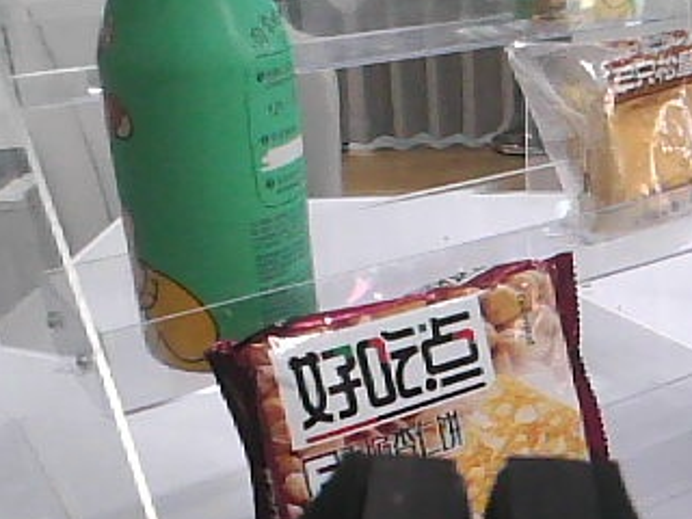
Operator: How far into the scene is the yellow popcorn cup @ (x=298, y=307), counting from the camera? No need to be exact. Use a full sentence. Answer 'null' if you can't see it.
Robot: null
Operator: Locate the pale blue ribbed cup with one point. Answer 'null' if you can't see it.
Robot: null
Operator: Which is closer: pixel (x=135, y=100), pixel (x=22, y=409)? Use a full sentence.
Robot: Of pixel (x=135, y=100) and pixel (x=22, y=409), nearest the camera position is pixel (x=135, y=100).
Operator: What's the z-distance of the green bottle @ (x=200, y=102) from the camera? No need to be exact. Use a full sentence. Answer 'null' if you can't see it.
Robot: The green bottle @ (x=200, y=102) lies at roughly 36 centimeters from the camera.
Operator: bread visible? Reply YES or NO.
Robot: YES
